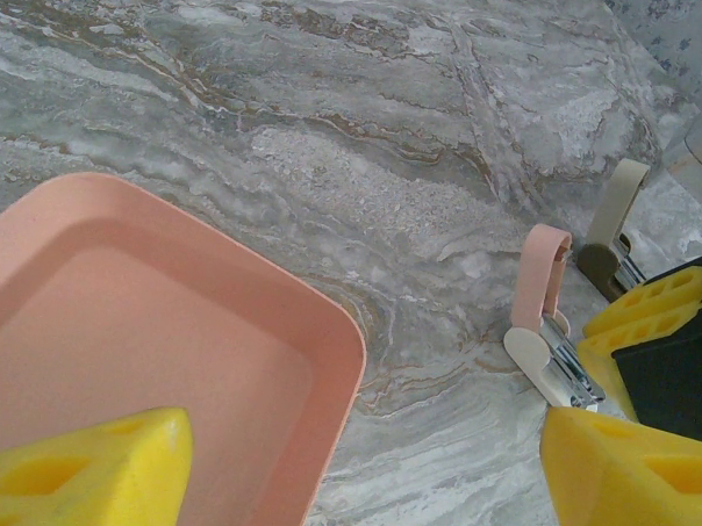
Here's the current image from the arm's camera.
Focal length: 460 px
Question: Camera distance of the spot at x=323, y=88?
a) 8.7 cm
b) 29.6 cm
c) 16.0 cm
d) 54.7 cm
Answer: b)

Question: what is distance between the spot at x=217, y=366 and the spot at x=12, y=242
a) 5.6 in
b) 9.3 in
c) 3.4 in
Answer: c)

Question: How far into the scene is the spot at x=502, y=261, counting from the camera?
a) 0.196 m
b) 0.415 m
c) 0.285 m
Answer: c)

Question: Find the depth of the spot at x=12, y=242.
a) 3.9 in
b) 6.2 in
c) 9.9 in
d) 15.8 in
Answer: b)

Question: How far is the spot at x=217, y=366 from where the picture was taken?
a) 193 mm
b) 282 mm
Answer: a)

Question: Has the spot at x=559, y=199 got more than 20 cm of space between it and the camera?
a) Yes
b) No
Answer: a)

